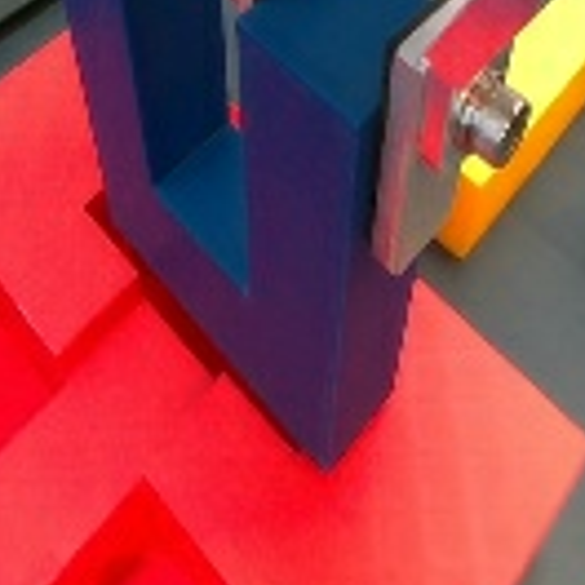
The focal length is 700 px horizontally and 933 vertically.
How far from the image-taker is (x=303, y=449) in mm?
205

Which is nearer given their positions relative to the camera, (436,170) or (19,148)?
(436,170)

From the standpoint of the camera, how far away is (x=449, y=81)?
10.8 centimetres

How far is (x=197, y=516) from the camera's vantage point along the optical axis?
0.196 meters

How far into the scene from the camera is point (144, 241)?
0.222 m

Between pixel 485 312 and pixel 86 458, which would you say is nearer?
pixel 86 458

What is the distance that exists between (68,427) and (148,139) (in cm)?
7.6

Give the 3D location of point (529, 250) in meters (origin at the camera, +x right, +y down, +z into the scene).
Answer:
(0.105, -0.014, 0.308)

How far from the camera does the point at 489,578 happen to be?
7.42 inches

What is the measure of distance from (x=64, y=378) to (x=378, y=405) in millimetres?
104

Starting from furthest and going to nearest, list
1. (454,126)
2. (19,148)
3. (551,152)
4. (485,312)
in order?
(551,152), (485,312), (19,148), (454,126)

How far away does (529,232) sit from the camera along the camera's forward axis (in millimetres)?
312

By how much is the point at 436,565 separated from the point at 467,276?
0.432ft

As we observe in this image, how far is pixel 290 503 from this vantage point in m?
0.198

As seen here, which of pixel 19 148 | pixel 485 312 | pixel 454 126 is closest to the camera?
pixel 454 126

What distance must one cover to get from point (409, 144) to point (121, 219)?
0.132 meters

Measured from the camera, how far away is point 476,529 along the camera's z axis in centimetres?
19.5

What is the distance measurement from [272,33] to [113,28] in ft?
0.196

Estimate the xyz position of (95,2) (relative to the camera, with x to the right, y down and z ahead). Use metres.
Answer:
(-0.049, -0.054, 0.172)

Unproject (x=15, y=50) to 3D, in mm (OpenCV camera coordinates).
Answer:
(-144, -94, 361)

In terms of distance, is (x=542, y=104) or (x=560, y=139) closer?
(x=542, y=104)

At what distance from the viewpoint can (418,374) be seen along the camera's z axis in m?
0.217

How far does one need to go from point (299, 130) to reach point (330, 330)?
0.040m
